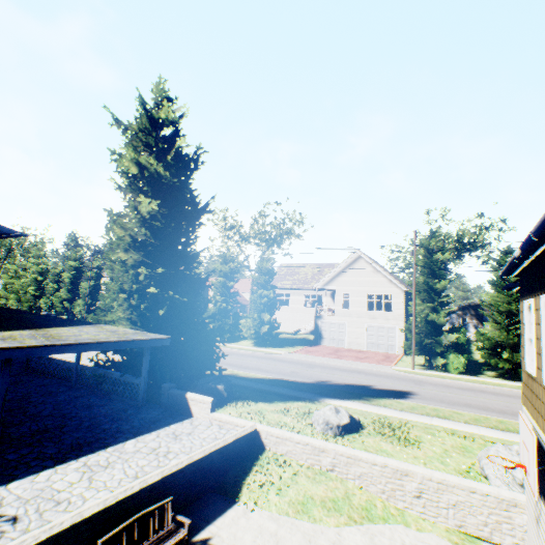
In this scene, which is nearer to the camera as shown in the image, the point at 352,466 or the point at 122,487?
the point at 122,487

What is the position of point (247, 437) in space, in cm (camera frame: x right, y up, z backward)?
(-86, -566, -1141)

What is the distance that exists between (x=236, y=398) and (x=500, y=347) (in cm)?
2268

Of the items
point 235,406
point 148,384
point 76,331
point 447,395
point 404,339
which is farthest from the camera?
point 404,339

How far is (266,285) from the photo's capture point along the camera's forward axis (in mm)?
37622

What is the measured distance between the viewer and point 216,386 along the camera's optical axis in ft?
51.7

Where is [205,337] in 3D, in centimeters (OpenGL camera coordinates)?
(-327, -318, -1632)

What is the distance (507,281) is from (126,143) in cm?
2920

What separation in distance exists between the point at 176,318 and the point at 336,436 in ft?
31.0

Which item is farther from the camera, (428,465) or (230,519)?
(428,465)

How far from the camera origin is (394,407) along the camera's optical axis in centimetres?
1610

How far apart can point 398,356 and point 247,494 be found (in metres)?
27.1

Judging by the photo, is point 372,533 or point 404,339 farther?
point 404,339

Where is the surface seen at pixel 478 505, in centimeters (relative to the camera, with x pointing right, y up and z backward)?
(528, -597, -852)

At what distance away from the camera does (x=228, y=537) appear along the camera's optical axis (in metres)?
8.08

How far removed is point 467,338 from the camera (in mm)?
53726

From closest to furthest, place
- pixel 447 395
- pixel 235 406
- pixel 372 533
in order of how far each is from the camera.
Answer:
pixel 372 533 → pixel 235 406 → pixel 447 395

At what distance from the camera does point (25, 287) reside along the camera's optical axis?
6552cm

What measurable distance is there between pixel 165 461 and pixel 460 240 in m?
49.6

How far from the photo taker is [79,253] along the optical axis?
58773 millimetres

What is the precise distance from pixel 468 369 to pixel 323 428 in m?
23.3

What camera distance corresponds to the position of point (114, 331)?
1373 cm

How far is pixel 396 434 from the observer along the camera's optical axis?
13.0 metres
